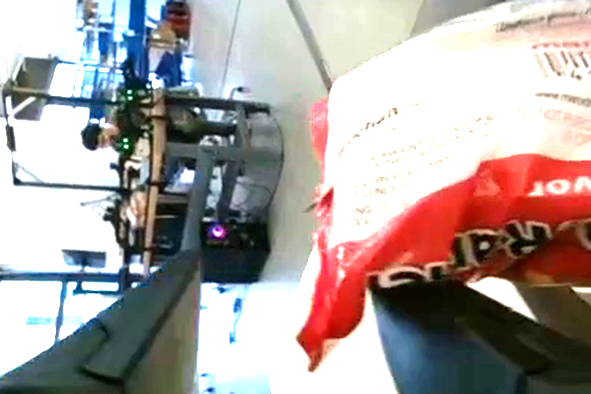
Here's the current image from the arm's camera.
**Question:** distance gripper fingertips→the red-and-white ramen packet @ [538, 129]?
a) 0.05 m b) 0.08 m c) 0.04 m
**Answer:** a

